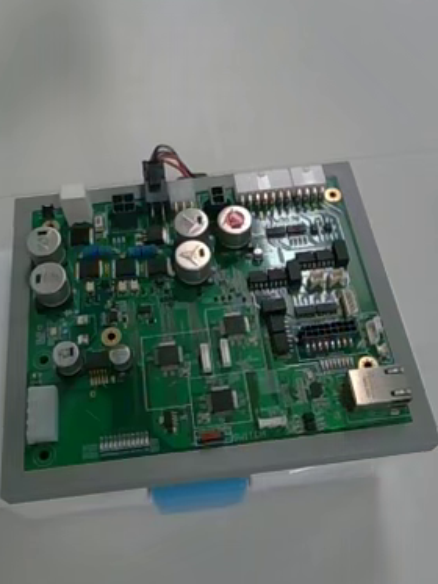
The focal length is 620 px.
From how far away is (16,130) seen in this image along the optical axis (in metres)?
0.56

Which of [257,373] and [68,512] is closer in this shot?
[257,373]

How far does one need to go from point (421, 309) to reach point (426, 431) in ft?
0.65

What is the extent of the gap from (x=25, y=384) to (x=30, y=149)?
1.055 ft

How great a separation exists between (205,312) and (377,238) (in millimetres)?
236

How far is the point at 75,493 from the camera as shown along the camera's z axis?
271 mm

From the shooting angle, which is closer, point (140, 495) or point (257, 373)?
point (257, 373)

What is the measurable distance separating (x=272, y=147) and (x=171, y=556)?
0.34 meters

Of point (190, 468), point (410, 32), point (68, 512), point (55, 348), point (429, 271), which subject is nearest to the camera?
point (190, 468)

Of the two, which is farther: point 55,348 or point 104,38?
point 104,38

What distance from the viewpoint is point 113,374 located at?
0.29 m

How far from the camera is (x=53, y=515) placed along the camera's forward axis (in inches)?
15.55

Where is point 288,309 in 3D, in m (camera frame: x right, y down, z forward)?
(0.034, 0.008, 0.304)

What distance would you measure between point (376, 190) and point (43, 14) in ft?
1.36

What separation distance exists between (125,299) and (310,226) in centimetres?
10.4

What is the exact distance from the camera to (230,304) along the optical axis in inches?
12.06

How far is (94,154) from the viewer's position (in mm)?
541

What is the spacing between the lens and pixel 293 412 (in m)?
0.28

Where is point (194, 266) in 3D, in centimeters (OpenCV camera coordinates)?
(-1.2, -1.3, 29.9)

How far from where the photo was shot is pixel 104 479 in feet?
0.88

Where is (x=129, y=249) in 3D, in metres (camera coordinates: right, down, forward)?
(-0.047, -0.022, 0.318)

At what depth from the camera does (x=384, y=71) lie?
59.2 centimetres

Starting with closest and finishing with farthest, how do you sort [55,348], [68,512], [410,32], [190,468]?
1. [190,468]
2. [55,348]
3. [68,512]
4. [410,32]
